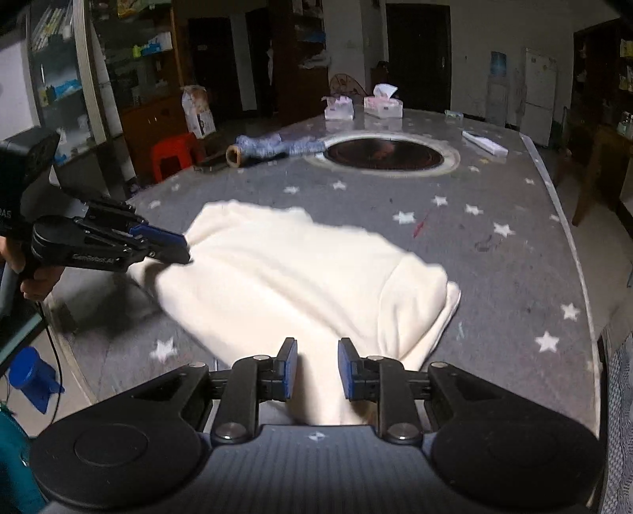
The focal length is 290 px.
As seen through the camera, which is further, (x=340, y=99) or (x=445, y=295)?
(x=340, y=99)

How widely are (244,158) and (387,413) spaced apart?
520 millimetres

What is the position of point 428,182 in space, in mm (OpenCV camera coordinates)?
(167, -137, 403)

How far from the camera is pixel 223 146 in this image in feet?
7.791

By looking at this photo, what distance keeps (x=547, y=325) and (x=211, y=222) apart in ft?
1.139

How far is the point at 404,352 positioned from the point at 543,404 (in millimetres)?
115

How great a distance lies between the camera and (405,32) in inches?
129.16

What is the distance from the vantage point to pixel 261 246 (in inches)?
10.28

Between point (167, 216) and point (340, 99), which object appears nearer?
point (167, 216)

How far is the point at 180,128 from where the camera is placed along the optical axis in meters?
1.980

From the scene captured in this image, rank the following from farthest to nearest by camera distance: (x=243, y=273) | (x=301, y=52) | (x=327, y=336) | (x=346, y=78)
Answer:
1. (x=346, y=78)
2. (x=301, y=52)
3. (x=243, y=273)
4. (x=327, y=336)

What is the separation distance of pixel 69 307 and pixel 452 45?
201.82 inches

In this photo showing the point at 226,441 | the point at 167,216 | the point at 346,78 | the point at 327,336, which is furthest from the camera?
the point at 346,78

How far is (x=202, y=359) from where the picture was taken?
0.198 metres

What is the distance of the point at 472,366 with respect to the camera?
176 mm

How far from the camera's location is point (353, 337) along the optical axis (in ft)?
0.543

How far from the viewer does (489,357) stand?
0.179m

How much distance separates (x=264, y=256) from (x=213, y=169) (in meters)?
0.353

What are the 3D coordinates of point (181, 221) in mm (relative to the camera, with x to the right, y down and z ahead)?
(-183, -71, 365)

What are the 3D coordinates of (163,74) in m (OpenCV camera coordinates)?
(-1.293, -1.688, 1.806)

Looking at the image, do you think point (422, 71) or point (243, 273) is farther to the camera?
point (422, 71)

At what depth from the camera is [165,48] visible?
1.625m

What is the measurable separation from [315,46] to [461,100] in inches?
93.81
